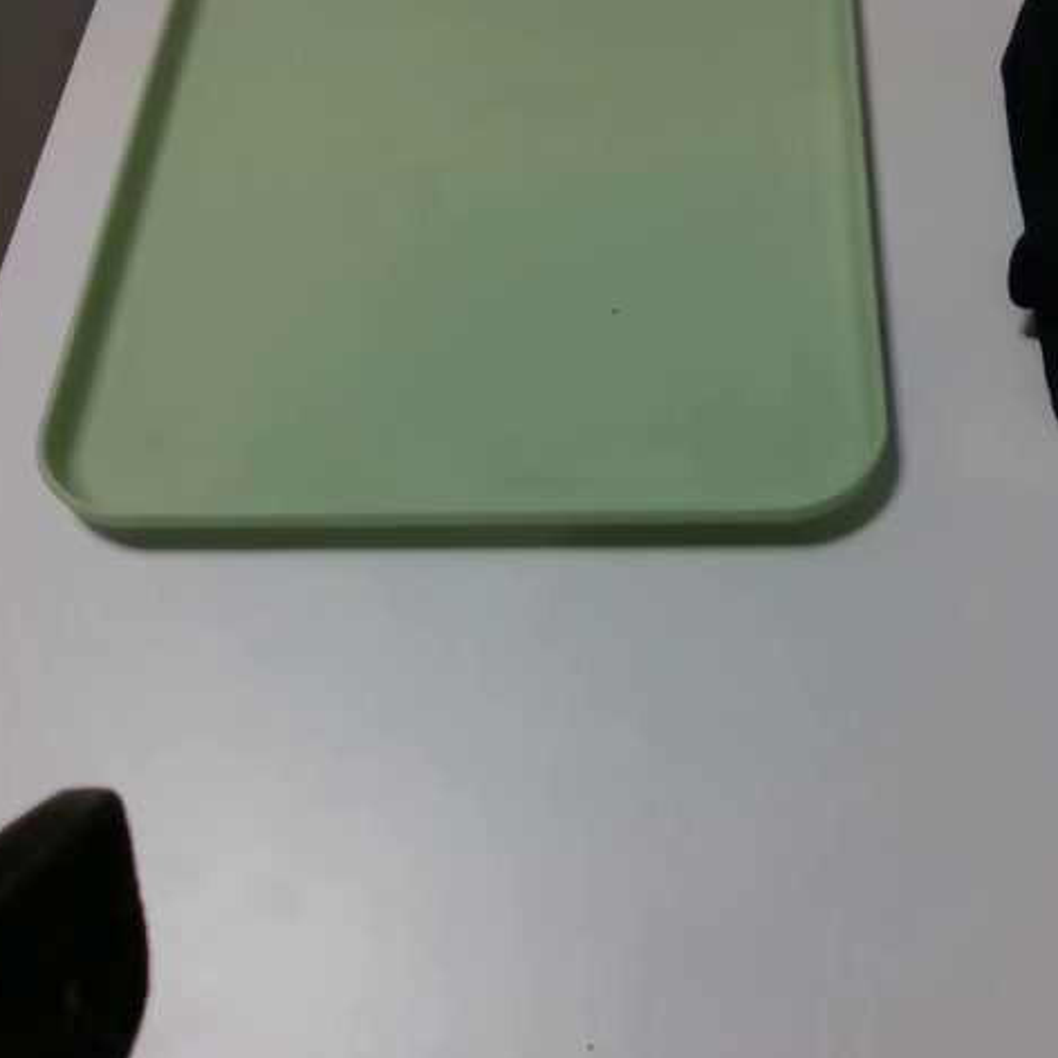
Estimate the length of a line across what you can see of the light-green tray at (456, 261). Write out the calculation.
Actual size ≈ 26.9 cm
Opposite edges: (92, 266), (872, 254)
Size in the image = √((872 − 92)² + (266 − 254)²) = 780 px
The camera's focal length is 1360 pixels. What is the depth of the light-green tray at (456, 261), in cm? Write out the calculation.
Distance from the camera = focal length × actual size / size in the image = 1360 × 26.9 / 780 = 46.9 cm
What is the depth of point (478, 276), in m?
0.474
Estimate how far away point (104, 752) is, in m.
0.390
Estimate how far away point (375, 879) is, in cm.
36.5
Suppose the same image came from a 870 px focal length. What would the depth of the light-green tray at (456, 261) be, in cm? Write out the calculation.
Distance from the camera = focal length × actual size / size in the image = 870 × 26.9 / 780 = 30.0 cm
